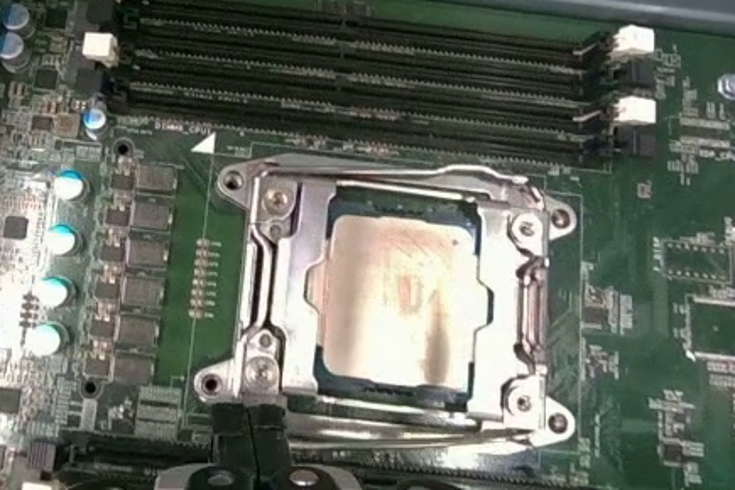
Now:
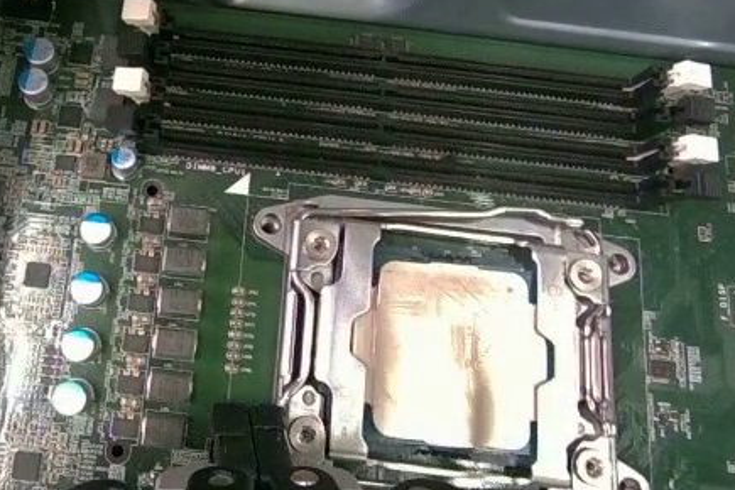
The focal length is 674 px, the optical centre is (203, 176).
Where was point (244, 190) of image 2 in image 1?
[209, 148]
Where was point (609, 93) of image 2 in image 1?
[559, 56]
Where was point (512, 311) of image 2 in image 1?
[457, 262]
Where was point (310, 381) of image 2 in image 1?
[266, 325]
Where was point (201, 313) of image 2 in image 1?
[168, 263]
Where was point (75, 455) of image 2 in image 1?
[51, 391]
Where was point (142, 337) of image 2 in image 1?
[113, 284]
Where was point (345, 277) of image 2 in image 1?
[301, 230]
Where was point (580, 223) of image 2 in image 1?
[525, 181]
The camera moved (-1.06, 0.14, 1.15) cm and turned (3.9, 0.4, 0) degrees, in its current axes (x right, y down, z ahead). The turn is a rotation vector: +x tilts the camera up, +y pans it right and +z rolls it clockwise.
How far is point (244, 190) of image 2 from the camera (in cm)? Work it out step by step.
Match in image 1: (209, 148)
Lens distortion: small
Without the rotation = (209, 148) rotated by (-3.9, -0.4, 0) degrees = (204, 194)
Shift in x = 204 - 244 = -40 px
Pixels from centre = 204 - 203 = 1 px
Depth = (focal length * move right - pixels from centre * move ahead) / shift = (674 * (-1.06) - 1 * 1.15) / (-40) = (-714.44 - 1.15) / (-40) = -715.59 / (-40) = 17.9 cm
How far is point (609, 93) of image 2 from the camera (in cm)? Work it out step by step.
Match in image 1: (559, 56)
Lens distortion: small
Without the rotation = (559, 56) rotated by (-3.9, -0.4, 0) degrees = (550, 103)
Shift in x = 550 - 609 = -59 px
Pixels from centre = 550 - 203 = 347 px
Depth = (focal length * move right - pixels from centre * move ahead) / shift = (674 * (-1.06) - 347 * 1.15) / (-59) = (-714.44 - 399.05) / (-59) = -1113.49 / (-59) = 18.9 cm
